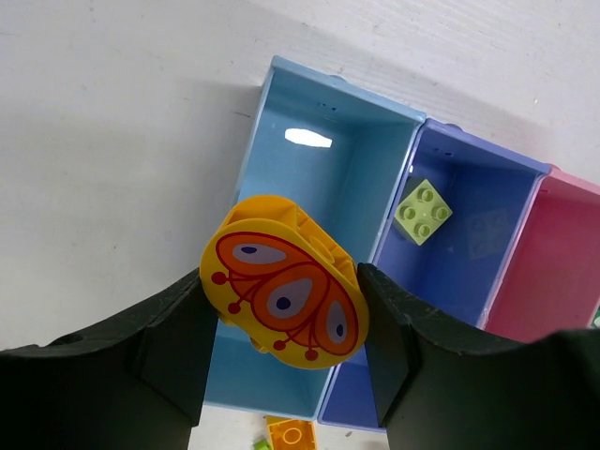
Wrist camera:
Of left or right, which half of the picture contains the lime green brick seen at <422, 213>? right
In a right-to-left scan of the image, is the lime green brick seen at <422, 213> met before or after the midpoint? before
